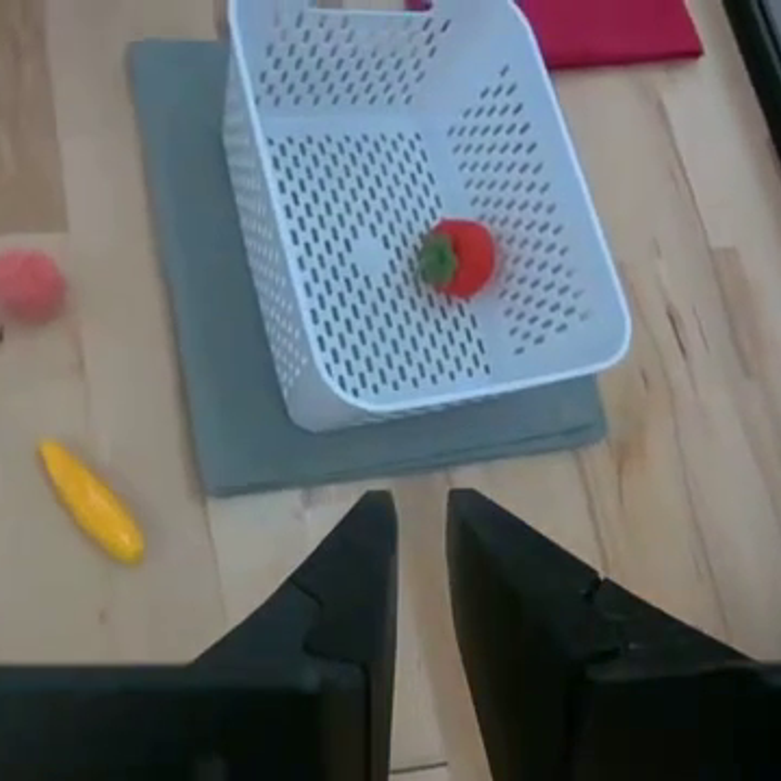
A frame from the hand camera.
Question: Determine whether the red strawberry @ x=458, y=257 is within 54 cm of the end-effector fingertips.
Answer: Yes.

